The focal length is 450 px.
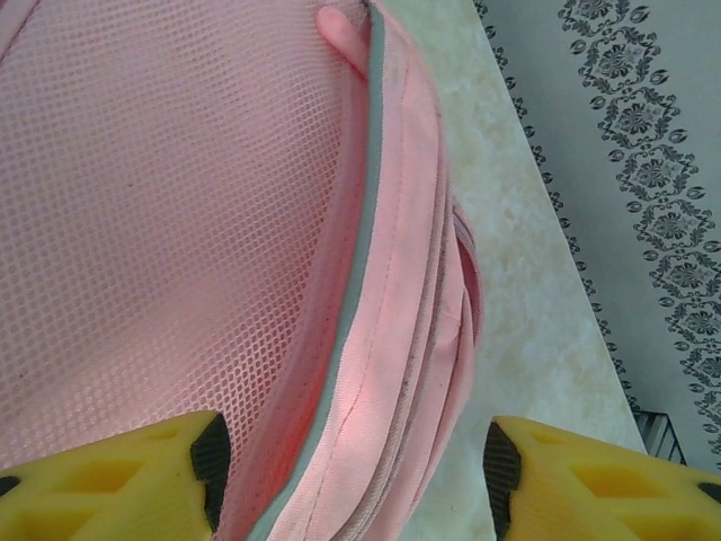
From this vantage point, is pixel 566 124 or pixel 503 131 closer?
pixel 503 131

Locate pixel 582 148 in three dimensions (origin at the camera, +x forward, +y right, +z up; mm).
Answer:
(487, 255, 140)

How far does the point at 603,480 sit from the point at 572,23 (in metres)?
0.498

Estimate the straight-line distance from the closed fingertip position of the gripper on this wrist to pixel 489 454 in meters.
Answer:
0.028

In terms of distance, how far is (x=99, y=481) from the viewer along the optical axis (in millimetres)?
72

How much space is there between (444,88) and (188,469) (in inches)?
14.59

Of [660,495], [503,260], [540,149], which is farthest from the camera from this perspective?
[540,149]

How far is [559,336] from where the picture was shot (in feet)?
1.424

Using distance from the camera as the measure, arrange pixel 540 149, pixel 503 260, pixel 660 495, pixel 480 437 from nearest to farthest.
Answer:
pixel 660 495, pixel 480 437, pixel 503 260, pixel 540 149

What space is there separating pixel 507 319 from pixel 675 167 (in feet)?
0.797

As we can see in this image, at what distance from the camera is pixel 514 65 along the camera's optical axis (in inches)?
19.50

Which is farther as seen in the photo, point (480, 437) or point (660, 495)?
point (480, 437)

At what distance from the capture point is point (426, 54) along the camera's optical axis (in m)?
0.365

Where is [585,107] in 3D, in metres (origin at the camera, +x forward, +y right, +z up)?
(0.467, 0.247, 0.177)

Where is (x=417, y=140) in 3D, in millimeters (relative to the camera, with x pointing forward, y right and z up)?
(175, 25, 53)

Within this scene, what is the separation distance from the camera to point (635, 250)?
49.9cm

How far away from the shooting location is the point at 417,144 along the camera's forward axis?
17.5cm

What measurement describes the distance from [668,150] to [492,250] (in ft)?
0.730

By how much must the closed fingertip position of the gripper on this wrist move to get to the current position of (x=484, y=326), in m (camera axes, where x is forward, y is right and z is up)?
(0.271, 0.108, -0.009)

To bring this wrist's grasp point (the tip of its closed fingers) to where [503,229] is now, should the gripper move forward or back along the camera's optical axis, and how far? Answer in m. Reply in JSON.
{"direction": "forward", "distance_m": 0.305}

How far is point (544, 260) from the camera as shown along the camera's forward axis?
17.11 inches

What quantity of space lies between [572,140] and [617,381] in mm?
277

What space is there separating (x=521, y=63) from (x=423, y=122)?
15.29 inches

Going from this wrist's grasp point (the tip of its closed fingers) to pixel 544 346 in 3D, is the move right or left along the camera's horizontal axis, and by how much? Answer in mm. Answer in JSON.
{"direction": "right", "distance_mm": 179}

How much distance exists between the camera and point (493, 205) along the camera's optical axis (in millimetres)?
395

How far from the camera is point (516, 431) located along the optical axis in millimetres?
81
